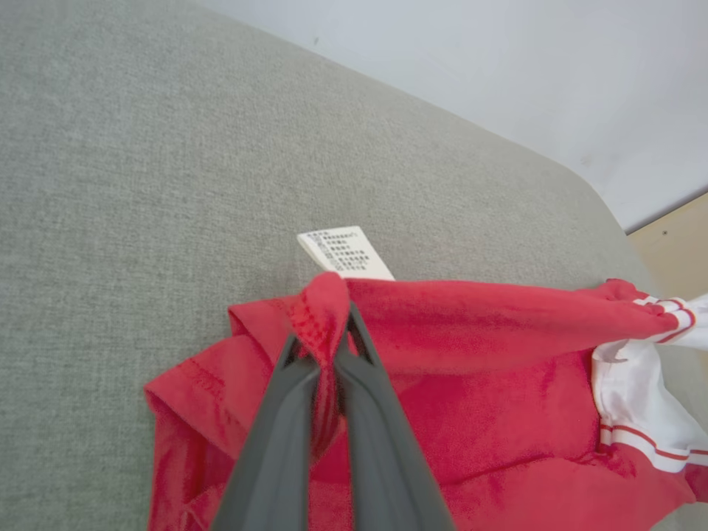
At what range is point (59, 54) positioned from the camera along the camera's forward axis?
160 mm

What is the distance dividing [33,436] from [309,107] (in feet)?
0.76

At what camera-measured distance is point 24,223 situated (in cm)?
11.8

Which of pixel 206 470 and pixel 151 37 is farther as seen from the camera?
pixel 151 37

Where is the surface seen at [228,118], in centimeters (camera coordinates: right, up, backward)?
(-7.1, 8.4, -19.9)

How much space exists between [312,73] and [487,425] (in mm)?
269

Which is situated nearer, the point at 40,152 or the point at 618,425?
the point at 40,152

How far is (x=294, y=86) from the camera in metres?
0.26

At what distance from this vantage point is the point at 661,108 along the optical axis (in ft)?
2.83

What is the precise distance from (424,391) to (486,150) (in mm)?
292

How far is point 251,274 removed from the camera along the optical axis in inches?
6.17

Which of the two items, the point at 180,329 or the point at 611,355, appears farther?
the point at 611,355

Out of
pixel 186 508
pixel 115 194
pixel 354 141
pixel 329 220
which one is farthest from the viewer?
pixel 354 141

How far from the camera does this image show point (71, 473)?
0.322ft

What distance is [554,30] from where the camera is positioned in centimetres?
62.9

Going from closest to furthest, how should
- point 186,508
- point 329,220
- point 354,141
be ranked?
point 186,508 → point 329,220 → point 354,141

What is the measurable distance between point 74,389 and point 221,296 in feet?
0.19

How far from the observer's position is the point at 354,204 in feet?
0.71

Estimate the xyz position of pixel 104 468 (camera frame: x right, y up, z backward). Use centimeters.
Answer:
(-7.5, -6.2, -10.3)

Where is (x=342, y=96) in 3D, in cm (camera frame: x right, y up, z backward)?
(-0.9, 13.4, -28.4)

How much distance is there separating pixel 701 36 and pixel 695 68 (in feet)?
0.30

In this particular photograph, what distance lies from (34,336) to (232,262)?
0.07 metres

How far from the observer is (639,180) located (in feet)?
3.69
